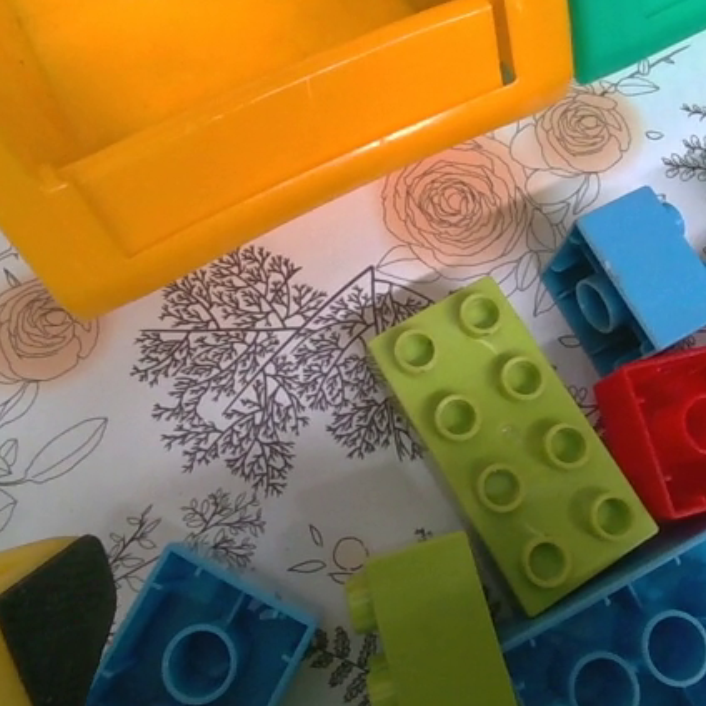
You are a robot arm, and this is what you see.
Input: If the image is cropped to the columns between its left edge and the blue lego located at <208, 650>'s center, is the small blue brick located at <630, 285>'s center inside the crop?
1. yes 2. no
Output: 2
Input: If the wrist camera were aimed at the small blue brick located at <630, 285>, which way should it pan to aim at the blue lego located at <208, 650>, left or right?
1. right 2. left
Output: 2
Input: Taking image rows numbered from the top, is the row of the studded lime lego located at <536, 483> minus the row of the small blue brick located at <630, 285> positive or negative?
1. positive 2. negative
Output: 1
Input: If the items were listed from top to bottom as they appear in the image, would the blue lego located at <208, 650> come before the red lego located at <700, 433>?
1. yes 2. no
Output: 2
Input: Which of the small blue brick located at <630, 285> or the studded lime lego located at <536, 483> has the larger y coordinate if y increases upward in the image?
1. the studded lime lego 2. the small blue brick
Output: 2
